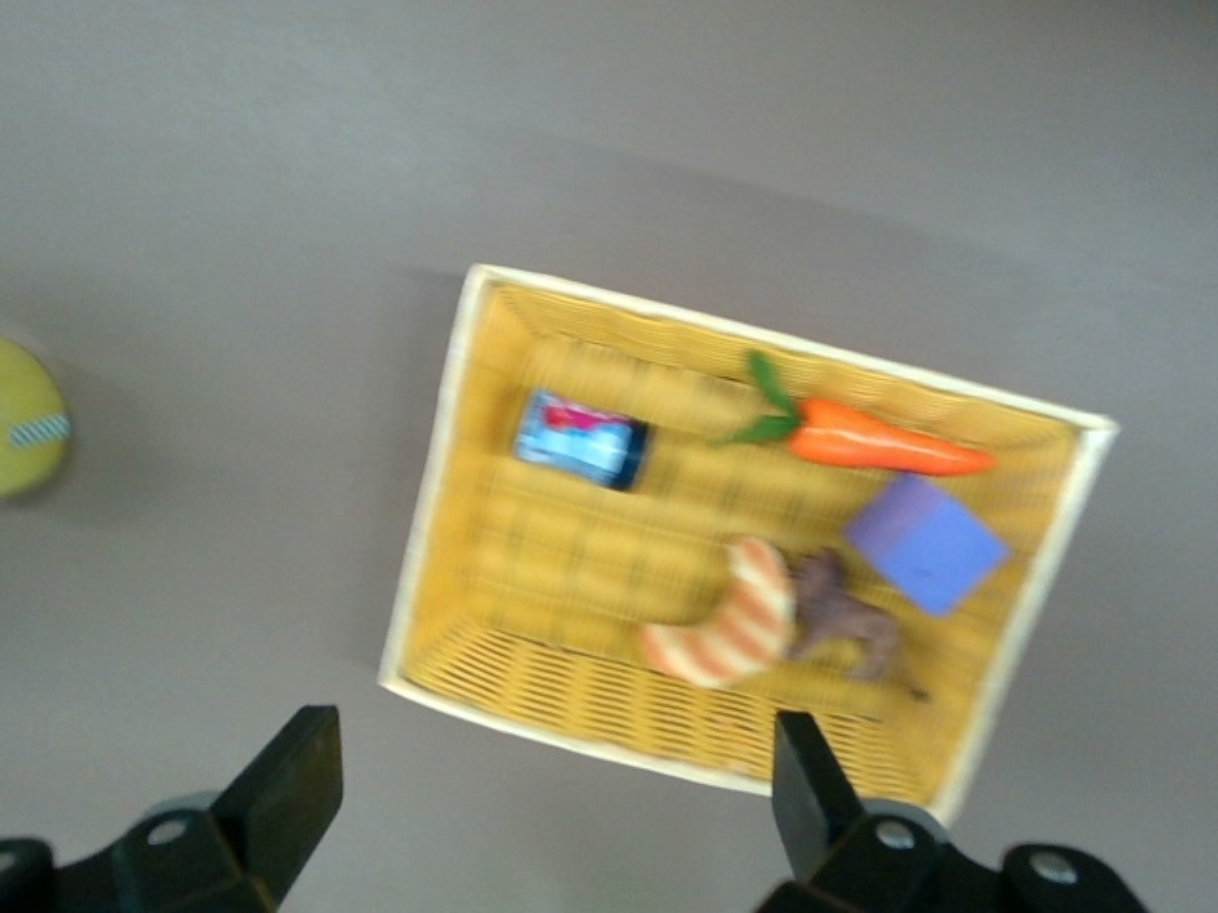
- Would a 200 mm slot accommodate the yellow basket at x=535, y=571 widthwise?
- no
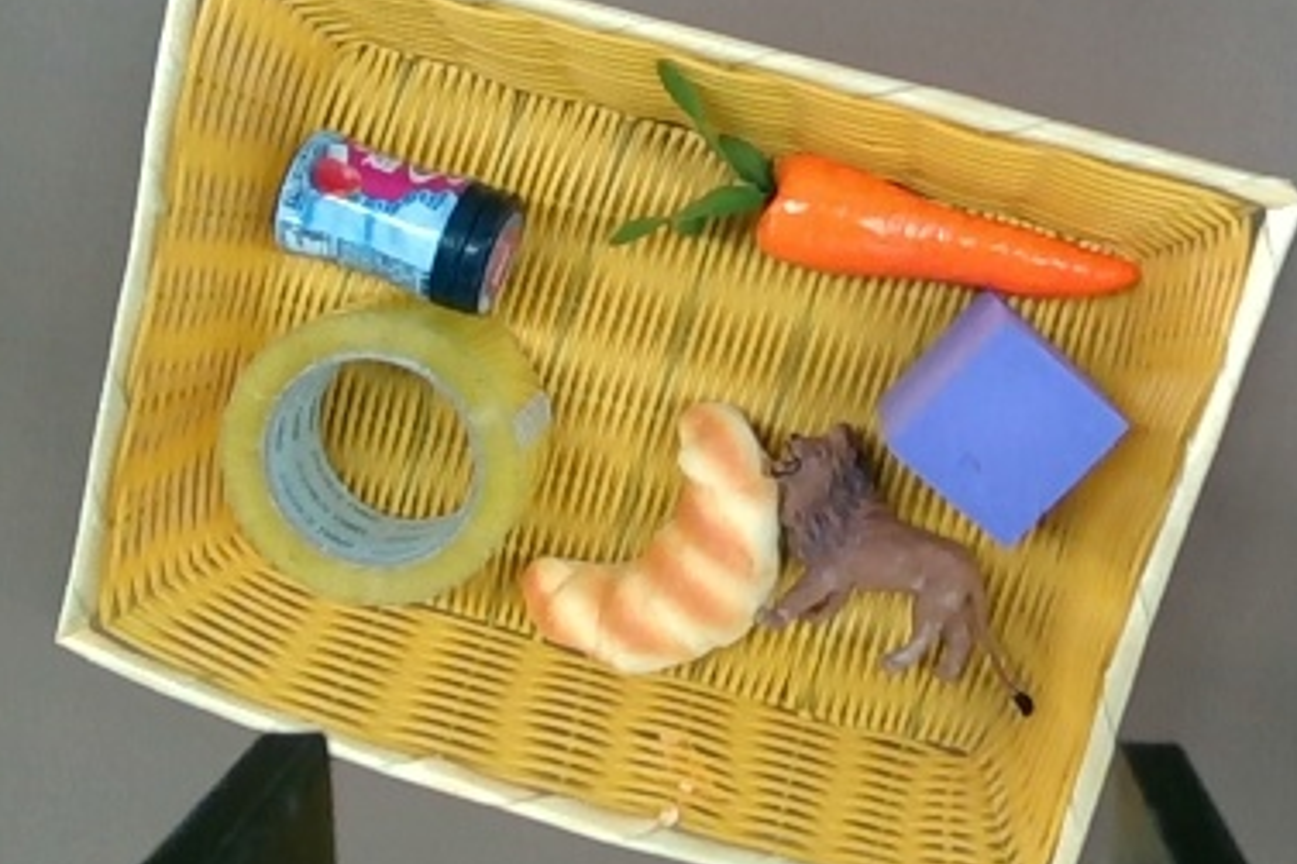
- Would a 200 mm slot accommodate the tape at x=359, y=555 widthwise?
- yes
